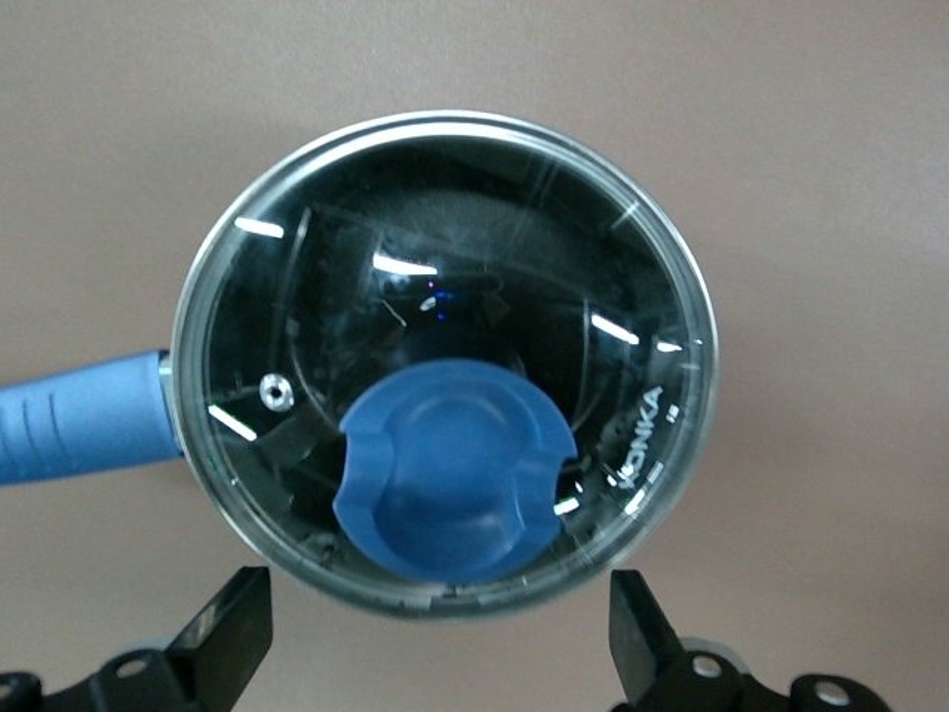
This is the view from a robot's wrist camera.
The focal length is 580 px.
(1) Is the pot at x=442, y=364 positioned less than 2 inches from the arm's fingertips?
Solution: No.
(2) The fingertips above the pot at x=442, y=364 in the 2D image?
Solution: No.
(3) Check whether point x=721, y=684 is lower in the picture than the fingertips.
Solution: Yes.
